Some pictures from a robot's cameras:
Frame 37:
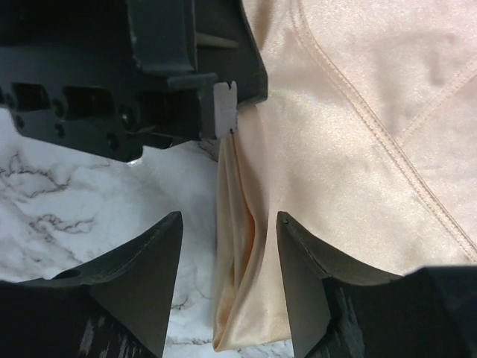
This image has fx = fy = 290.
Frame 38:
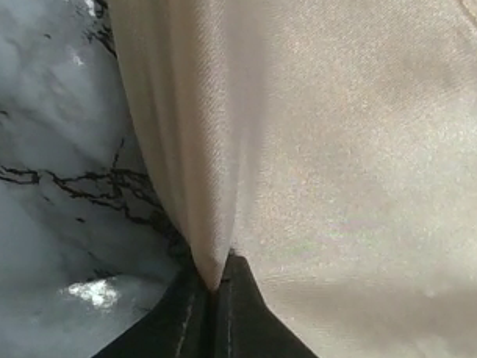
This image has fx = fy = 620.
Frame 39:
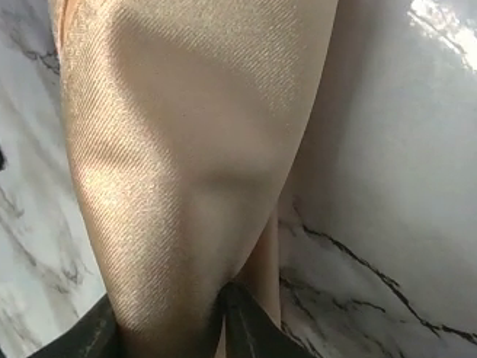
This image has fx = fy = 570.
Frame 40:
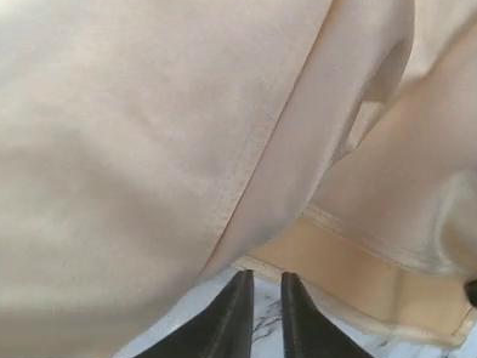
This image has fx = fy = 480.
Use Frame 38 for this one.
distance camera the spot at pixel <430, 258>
19 cm
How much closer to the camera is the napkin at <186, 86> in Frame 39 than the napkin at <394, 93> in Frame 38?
7 cm
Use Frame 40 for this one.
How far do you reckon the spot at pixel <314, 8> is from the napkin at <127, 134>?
8 cm
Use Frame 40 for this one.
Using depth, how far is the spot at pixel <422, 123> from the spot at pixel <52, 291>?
16 cm
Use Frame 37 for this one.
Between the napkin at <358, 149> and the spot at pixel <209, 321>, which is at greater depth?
the spot at pixel <209, 321>
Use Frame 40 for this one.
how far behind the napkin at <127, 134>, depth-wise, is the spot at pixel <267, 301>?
4 cm
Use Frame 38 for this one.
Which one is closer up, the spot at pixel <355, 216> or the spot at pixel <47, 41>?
the spot at pixel <47, 41>
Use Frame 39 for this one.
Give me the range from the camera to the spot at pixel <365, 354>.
13 cm
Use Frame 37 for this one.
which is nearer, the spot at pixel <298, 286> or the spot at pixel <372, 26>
the spot at pixel <298, 286>
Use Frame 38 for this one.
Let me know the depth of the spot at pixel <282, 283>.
17 cm
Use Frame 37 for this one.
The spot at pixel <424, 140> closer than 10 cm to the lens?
no
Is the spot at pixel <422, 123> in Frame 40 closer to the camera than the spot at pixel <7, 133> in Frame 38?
no
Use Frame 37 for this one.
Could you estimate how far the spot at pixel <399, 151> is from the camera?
17 cm
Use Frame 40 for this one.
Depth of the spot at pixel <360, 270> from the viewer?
21 cm
